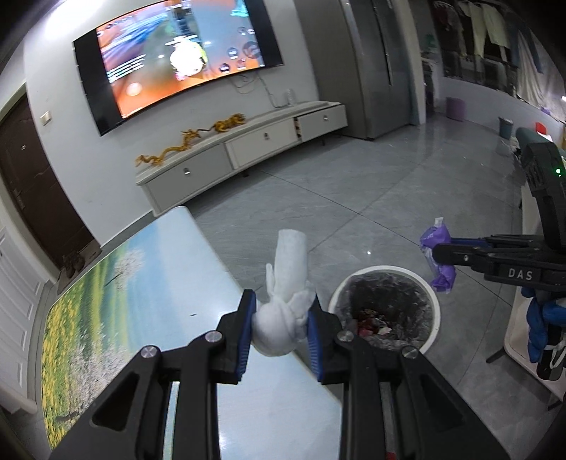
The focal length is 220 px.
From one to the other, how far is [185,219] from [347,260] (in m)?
0.63

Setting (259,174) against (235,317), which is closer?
(235,317)

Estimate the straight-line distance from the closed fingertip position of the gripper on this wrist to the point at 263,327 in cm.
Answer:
3.8

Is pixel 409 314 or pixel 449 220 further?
pixel 449 220

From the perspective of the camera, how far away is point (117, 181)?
1.23 m

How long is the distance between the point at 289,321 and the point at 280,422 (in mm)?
141

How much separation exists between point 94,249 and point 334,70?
109.84 inches

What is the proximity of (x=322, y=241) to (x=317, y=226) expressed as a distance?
0.11 meters

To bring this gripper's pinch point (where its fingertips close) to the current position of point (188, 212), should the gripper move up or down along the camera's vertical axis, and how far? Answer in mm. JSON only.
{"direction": "up", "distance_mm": 94}

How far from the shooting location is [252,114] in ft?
5.28

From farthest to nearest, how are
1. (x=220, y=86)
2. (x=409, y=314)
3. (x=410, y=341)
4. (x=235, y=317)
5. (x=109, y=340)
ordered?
(x=220, y=86) → (x=409, y=314) → (x=410, y=341) → (x=109, y=340) → (x=235, y=317)

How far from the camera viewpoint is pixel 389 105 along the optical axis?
1.64m

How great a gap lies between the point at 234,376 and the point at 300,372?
0.489 feet

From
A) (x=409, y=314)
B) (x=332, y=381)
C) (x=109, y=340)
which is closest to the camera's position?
(x=332, y=381)

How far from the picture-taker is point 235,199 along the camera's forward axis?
1.44 meters

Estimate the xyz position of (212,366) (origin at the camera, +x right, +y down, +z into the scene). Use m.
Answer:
(-0.024, 0.045, 0.065)

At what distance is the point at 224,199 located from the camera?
1.47 metres

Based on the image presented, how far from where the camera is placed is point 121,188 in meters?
1.27

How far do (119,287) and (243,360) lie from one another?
407mm

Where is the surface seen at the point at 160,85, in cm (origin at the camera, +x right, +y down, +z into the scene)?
(-81.3, -103.9, 103.4)

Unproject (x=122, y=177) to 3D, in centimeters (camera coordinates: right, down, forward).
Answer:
(-115.4, -44.4, 124.1)

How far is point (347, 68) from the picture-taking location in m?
1.39

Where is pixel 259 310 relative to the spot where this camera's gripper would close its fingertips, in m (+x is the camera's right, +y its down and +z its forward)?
(-0.010, 0.001, -0.029)

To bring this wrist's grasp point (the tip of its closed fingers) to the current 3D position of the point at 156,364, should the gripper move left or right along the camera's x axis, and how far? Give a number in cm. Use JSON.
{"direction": "left", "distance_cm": 4.3}

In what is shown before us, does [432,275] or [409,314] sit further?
[432,275]

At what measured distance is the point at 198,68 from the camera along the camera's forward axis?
1.12 metres

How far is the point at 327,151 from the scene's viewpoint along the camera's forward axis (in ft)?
5.64
